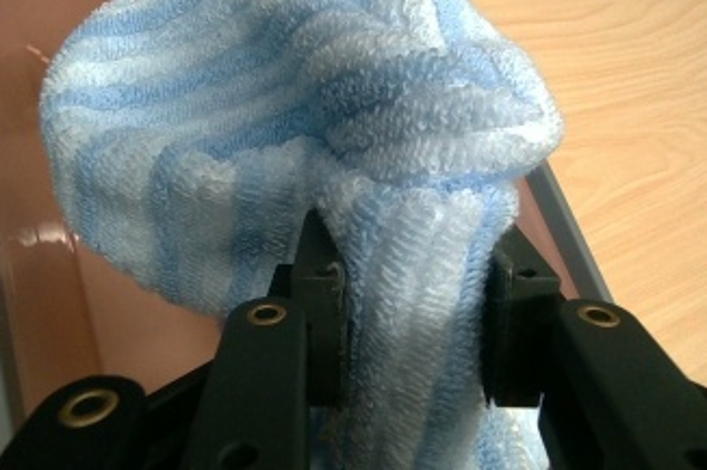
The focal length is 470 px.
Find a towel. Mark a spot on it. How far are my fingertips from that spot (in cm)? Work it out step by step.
Where the fingertips would meet: at (404, 237), depth ≈ 11.2 cm
Towel: at (337, 133), depth ≈ 8.9 cm
Forward = object depth - fingertip depth = 8.9 - 11.2 = -2.3 cm
Right of the fingertips ≈ -1.5 cm
Down from the fingertips ≈ -2.1 cm
Distance = √(forward² + right² + down²) = √((-2.3)² + (-1.5)² + (-2.1)²) = 3.5 cm
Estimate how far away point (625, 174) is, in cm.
32.9
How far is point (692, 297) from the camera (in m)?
0.307
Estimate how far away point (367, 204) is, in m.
0.081
